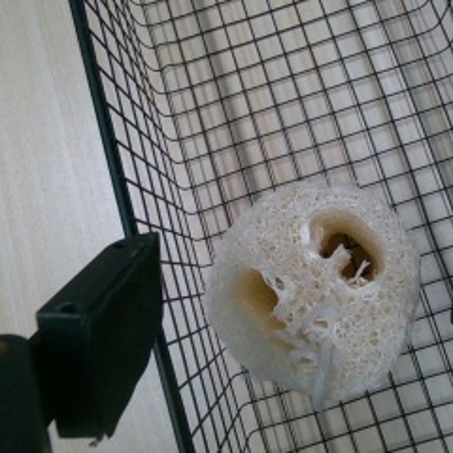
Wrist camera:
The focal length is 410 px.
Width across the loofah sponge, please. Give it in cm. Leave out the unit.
6

